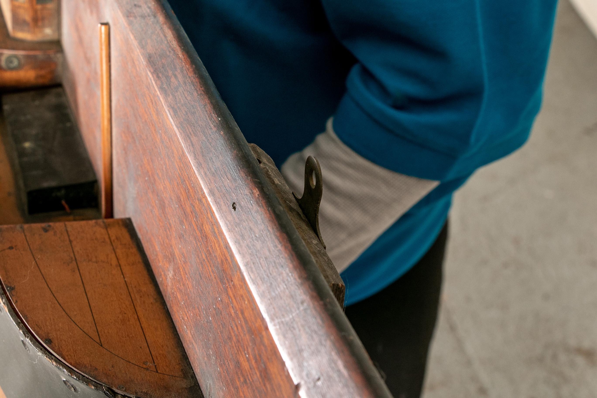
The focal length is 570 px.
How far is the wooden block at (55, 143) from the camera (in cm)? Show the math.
Endpoints: (40, 89), (68, 211)
Real size ~ 17.7 cm
Size in pixels = sqrt((68 - 40)**2 + (211 - 89)**2) = 125 px
Depth = focal length * real size / size in pixels = 570 * 17.7 / 125 = 80.7 cm
